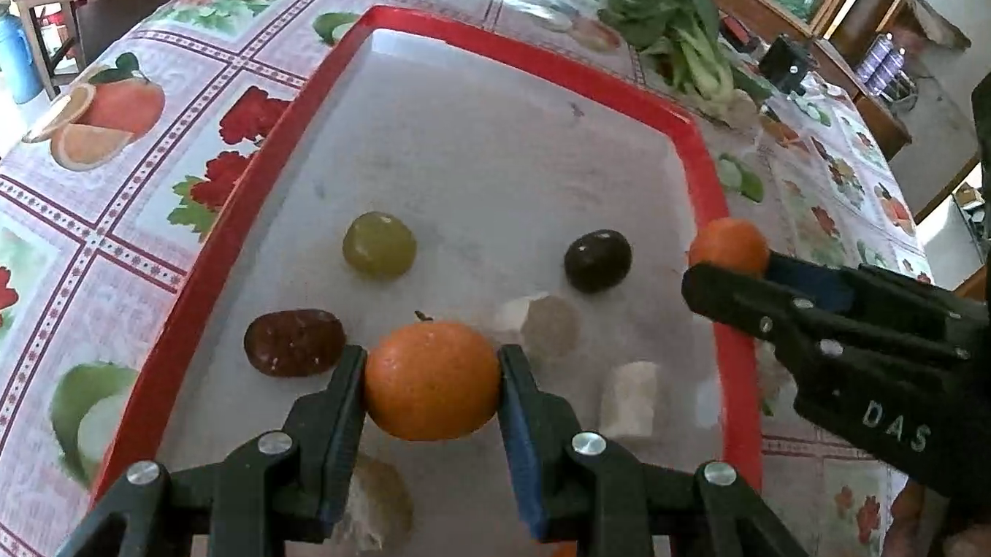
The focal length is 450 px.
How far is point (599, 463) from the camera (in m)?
0.071
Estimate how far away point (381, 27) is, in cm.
22.6
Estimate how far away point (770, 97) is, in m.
0.371
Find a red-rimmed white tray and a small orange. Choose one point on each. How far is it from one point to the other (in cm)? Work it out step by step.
Red-rimmed white tray: pixel (502, 148), depth ~ 21.3 cm
Small orange: pixel (434, 376), depth ~ 9.8 cm
Gap in the image plane ~ 8.3 cm
Depth gap = 21.3 - 9.8 = 11.5 cm
Straight-line distance = sqrt(gap in the image plane**2 + depth gap**2) = sqrt(8.3**2 + 11.5**2) = 14.2 cm
